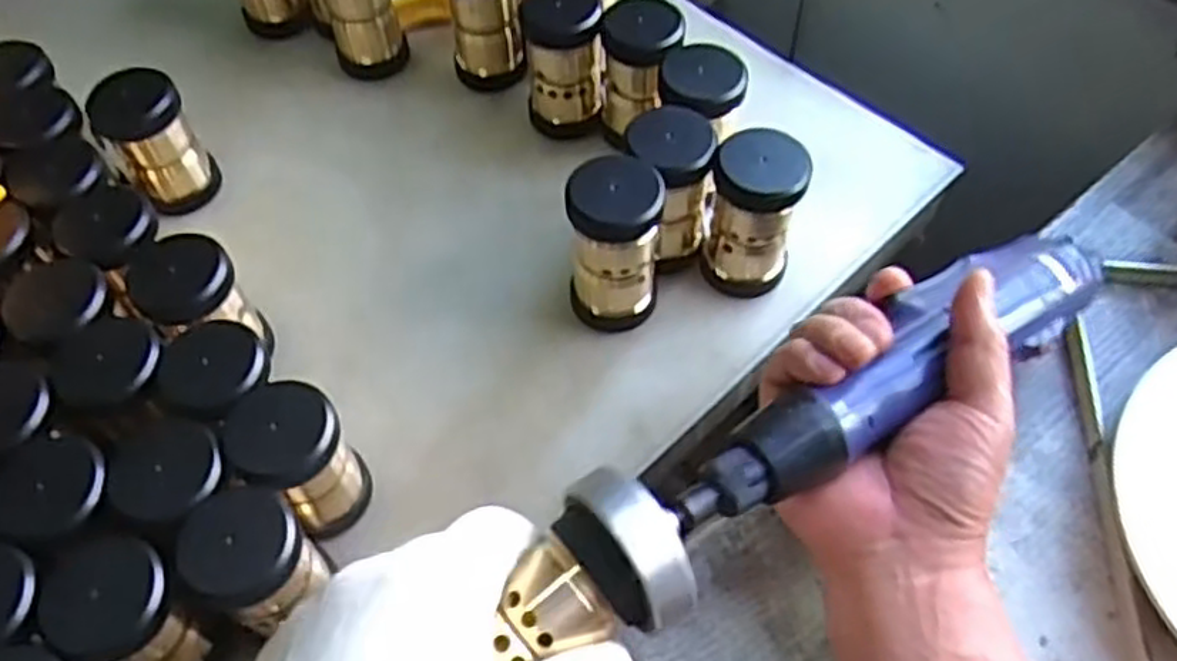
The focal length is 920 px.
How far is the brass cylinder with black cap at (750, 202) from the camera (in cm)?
46.9
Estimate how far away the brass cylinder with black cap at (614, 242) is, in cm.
45.8
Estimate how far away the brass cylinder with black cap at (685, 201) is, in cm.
47.6
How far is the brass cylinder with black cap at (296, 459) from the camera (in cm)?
40.3
